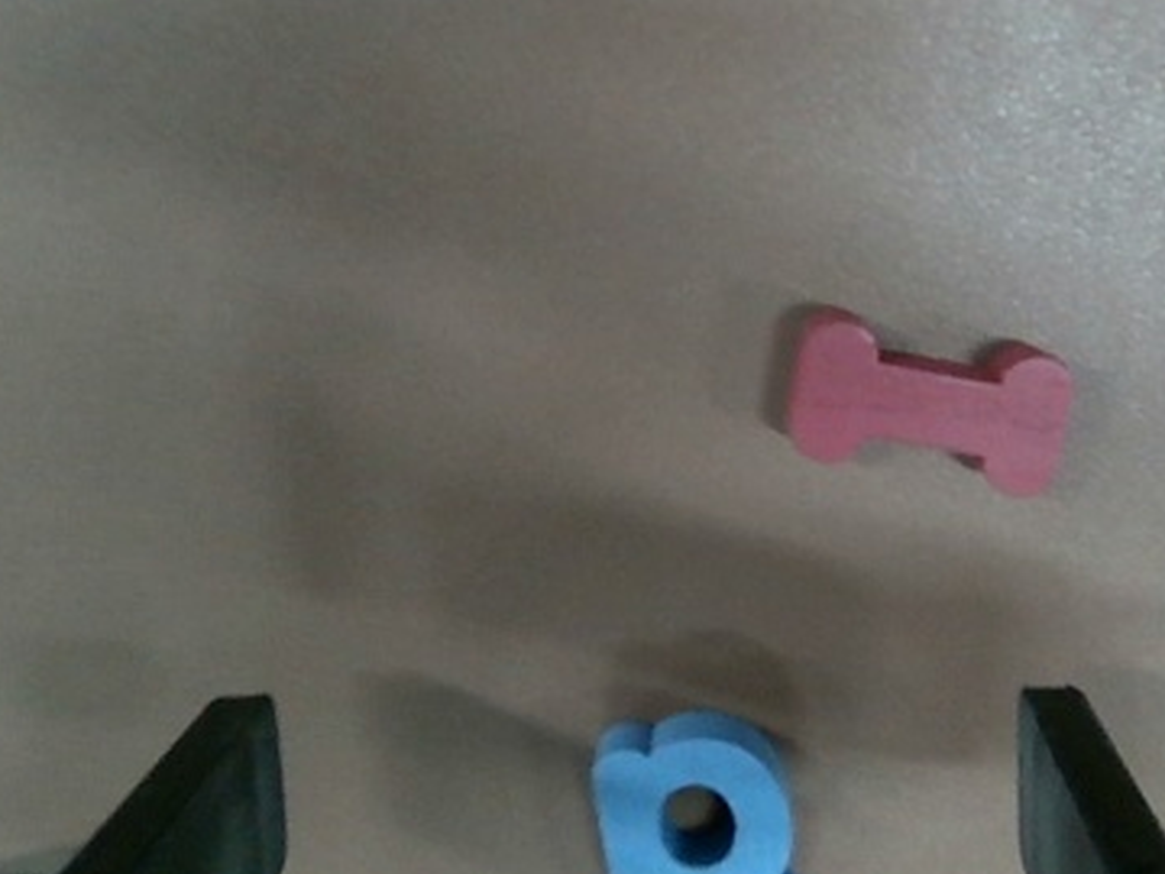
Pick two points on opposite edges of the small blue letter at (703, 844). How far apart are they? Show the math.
True size: about 2.4 cm
Edge pixels: (605, 861), (790, 830)
Size in the image = sqrt((790 - 605)^2 + (861 - 830)^2) = 188 px
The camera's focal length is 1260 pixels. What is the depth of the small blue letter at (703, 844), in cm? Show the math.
Distance = focal length * true size / size in the image = 1260 * 2.4 / 188 = 16.1 cm
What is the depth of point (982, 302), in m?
0.153
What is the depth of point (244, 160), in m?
0.150
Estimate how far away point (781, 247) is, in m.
0.152
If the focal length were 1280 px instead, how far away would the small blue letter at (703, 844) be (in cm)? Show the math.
Distance = focal length * true size / size in the image = 1280 * 2.4 / 188 = 16.3 cm
